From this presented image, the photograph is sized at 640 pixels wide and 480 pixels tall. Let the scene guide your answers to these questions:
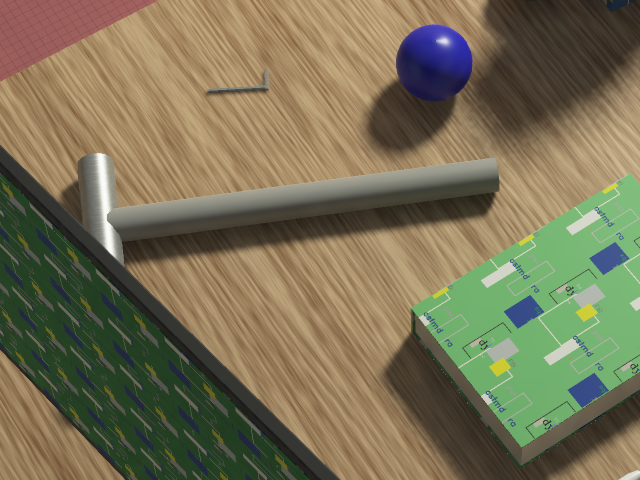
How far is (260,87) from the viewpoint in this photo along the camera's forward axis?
1813mm

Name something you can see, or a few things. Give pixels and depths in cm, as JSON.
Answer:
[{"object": "hammer", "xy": [266, 200], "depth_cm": 173.8}, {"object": "hex key", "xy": [245, 88], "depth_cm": 181.3}]

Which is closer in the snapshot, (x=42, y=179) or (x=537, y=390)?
(x=537, y=390)

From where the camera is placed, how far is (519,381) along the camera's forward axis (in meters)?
1.646

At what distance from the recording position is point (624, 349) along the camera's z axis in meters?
1.655

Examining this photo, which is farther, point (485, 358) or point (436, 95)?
point (436, 95)

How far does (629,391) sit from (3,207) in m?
0.538

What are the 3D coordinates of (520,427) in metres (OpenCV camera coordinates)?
(0.135, 0.126, 1.629)

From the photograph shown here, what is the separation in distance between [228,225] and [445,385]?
19.8cm

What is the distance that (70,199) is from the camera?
1.774 m

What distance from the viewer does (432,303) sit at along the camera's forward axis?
1.678 meters

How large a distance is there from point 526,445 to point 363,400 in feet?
0.409

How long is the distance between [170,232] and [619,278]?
0.323m

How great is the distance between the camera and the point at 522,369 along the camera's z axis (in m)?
1.650

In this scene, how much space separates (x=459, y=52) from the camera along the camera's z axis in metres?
1.765

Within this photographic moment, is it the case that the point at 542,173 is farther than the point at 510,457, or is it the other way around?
the point at 542,173

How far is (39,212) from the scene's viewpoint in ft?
4.126

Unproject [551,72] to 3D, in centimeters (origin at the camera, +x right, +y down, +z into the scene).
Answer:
(17.4, -12.6, 181.2)
